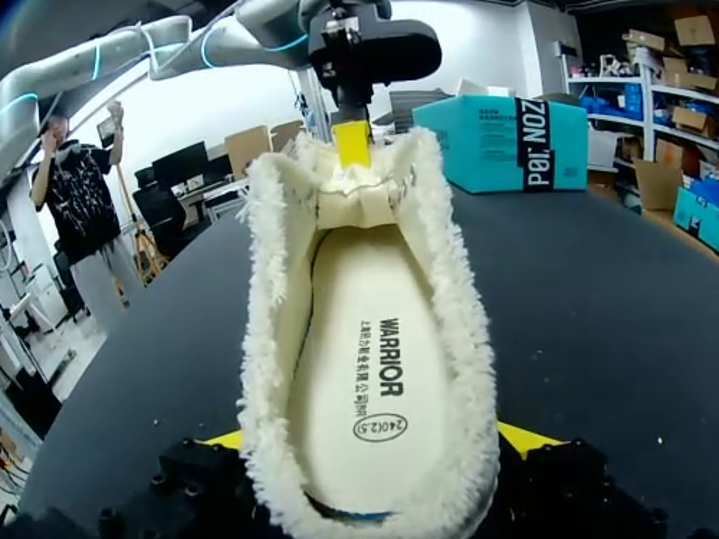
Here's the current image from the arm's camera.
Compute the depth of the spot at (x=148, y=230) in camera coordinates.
80.2in.
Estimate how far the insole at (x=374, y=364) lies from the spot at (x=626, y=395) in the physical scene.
4.7in.
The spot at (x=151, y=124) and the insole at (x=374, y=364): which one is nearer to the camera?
The insole at (x=374, y=364).
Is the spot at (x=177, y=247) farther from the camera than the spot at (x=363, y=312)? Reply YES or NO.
YES.
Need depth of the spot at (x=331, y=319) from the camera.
5.4in.
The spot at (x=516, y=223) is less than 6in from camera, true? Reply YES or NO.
NO.
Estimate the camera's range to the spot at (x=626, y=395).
3.5in.
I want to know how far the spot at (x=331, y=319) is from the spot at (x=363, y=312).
0.6in.
